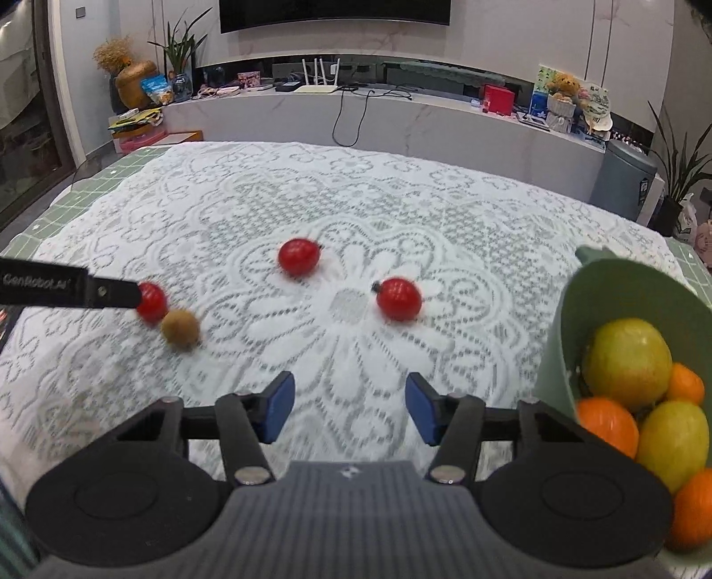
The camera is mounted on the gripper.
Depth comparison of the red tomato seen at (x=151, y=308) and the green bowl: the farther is the red tomato.
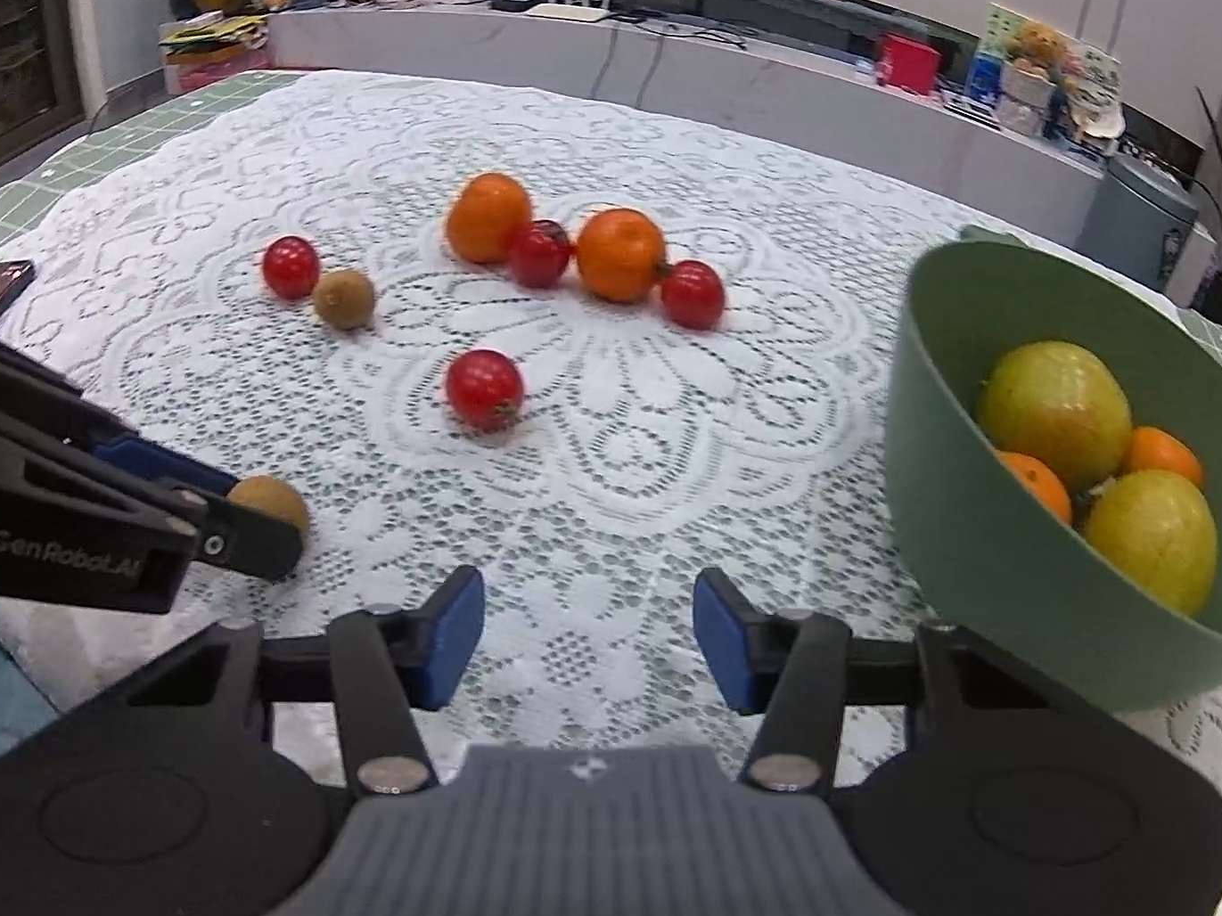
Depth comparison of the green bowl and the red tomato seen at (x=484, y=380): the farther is the red tomato.
